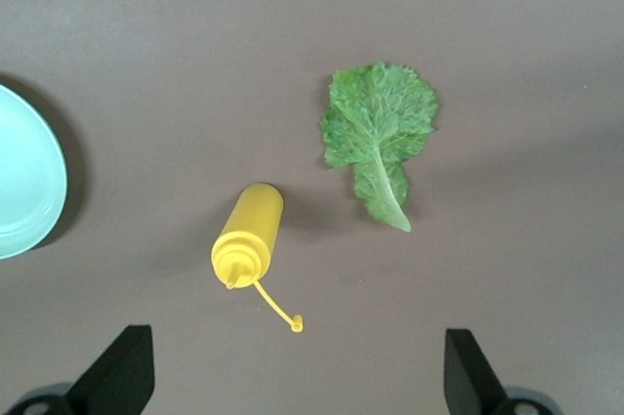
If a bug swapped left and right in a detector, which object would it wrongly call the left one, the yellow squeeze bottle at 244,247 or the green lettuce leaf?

the green lettuce leaf

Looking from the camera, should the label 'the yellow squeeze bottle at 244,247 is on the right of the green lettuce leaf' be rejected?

yes

